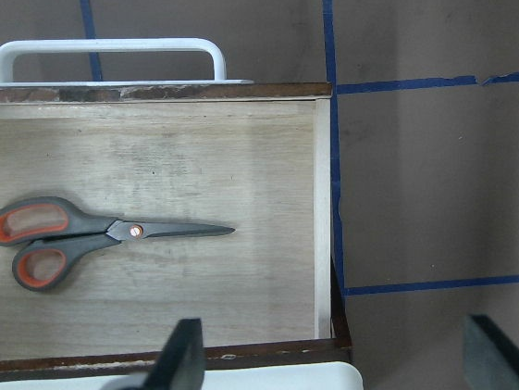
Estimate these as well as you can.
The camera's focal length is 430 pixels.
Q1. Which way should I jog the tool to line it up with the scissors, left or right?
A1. Looks like left.

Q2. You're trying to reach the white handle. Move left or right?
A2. Left for the white handle.

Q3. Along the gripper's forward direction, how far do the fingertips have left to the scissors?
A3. Still 19.1 cm.

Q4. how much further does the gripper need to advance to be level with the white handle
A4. It's 16.1 cm.

